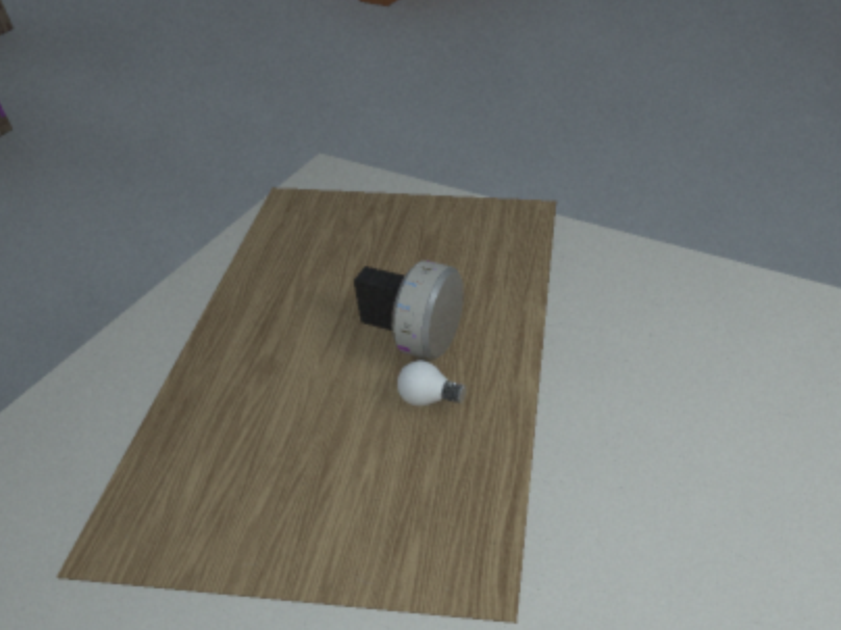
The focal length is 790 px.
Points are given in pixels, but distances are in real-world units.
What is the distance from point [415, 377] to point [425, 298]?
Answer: 2.6 in
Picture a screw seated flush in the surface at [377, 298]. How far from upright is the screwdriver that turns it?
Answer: 89°
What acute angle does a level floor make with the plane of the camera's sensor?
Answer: 49°
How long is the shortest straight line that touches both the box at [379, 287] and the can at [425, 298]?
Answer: 0.7 in
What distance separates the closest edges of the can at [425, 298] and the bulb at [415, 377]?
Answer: 0.3 in
